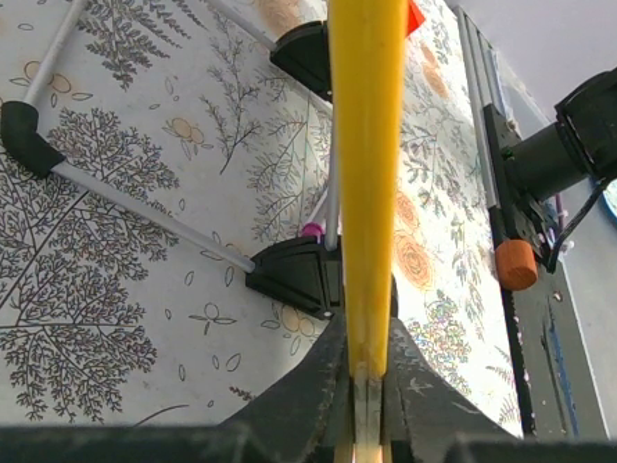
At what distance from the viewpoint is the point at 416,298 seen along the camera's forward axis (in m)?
0.345

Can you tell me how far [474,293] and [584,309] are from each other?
228 mm

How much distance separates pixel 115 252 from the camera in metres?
0.212

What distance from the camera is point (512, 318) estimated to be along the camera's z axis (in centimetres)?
43.2

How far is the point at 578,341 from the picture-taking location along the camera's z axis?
511 mm

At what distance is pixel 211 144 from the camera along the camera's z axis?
277mm

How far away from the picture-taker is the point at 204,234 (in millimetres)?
246

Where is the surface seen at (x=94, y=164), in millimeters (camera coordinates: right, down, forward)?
(-76, -24, 224)

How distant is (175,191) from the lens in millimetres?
246

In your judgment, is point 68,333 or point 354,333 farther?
point 68,333

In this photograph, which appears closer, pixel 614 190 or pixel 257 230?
pixel 257 230

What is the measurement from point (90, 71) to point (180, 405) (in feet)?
0.442

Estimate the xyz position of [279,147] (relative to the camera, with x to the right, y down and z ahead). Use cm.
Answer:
(-1.4, -4.3, 31.6)

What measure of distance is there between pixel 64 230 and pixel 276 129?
0.147 meters

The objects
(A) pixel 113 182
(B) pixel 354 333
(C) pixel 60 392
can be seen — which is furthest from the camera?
(A) pixel 113 182

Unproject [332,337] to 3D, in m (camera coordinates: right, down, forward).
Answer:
(0.005, 0.022, 0.123)

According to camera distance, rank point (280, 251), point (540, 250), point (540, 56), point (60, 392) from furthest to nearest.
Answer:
point (540, 56), point (540, 250), point (280, 251), point (60, 392)

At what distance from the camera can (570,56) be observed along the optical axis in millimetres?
825

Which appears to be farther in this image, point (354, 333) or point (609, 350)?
point (609, 350)

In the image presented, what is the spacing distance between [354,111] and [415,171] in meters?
0.382

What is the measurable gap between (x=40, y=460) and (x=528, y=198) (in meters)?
0.564

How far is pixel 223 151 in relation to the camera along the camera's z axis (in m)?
0.281

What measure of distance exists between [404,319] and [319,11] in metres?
0.242
